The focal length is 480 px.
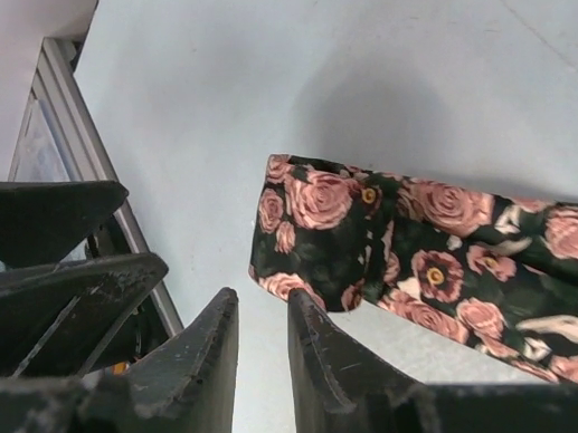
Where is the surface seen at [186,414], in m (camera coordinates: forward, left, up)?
(0.064, 0.014, -0.027)

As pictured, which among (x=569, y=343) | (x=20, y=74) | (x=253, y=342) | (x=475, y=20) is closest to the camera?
(x=569, y=343)

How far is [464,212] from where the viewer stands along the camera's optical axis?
0.652 ft

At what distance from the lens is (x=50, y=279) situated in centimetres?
18.2

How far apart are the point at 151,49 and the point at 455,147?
0.249 metres

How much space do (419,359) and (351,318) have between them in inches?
1.66

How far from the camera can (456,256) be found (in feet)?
0.653

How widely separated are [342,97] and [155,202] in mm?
196

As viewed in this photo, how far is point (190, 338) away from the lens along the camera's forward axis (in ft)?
0.323

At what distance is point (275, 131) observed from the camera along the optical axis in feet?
0.918

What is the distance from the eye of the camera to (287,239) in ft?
0.655

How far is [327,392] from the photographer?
7.1 cm

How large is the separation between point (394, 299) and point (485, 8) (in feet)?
0.420

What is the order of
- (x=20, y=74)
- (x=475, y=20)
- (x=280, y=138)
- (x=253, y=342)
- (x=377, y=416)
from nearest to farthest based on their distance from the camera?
(x=377, y=416)
(x=475, y=20)
(x=280, y=138)
(x=253, y=342)
(x=20, y=74)

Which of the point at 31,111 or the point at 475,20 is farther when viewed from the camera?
the point at 31,111

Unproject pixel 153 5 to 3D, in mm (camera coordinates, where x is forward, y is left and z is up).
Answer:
(351, 99, 154)

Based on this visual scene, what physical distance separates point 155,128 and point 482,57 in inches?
9.75

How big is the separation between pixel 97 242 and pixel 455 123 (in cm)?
35.5

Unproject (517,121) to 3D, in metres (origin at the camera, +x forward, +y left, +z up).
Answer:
(0.189, -0.087, 0.036)

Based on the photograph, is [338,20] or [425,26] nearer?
[425,26]

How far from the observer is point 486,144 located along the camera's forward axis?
0.198 meters

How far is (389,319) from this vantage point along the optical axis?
0.239 metres

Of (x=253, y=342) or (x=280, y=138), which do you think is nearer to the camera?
(x=280, y=138)
